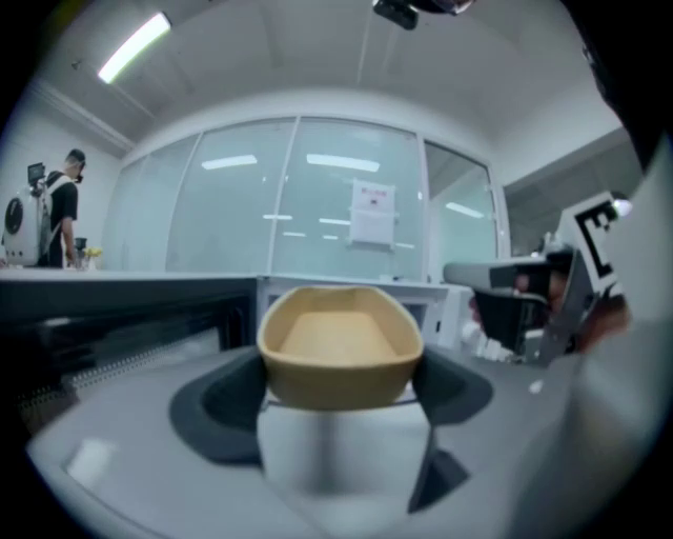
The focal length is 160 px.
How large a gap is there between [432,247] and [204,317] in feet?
4.964

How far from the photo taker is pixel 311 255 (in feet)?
3.395

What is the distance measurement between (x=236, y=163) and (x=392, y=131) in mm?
1365

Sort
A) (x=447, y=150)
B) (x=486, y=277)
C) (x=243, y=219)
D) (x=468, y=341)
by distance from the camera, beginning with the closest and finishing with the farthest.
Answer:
(x=486, y=277), (x=468, y=341), (x=243, y=219), (x=447, y=150)

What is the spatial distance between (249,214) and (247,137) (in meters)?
0.777

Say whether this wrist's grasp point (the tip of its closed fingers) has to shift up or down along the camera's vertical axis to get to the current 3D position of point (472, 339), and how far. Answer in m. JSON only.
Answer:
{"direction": "down", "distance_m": 0.068}

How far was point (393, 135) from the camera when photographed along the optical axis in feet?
3.576

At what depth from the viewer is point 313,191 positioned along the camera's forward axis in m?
1.042

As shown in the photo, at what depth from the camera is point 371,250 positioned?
3.456 ft

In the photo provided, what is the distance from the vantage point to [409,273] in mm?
1066

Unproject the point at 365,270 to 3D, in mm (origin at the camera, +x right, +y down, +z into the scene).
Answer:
(184, -3, 1051)

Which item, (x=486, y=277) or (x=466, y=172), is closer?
(x=486, y=277)

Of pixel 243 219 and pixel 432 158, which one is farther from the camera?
pixel 432 158

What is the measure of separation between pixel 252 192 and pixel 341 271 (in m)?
0.876

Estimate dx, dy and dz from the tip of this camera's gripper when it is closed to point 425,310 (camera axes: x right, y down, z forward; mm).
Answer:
(147, 17, 147)

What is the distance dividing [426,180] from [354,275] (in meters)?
0.960

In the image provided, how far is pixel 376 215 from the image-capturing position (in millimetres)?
1057

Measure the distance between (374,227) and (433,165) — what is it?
0.944 metres

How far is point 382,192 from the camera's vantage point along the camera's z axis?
1063 millimetres

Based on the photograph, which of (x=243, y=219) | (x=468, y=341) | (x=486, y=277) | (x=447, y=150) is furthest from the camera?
(x=447, y=150)

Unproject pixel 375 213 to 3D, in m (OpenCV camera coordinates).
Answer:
(0.265, -0.401, 1.057)

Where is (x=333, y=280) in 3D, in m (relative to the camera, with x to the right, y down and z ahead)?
(-0.006, 0.015, 0.240)

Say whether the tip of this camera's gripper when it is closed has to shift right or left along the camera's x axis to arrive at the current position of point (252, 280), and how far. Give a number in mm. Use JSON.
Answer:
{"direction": "left", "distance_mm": 129}

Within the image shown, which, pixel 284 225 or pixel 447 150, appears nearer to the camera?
pixel 284 225

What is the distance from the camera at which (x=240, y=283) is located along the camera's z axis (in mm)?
181

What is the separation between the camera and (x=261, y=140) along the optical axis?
40.86 inches

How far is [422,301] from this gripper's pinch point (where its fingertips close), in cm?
19.6
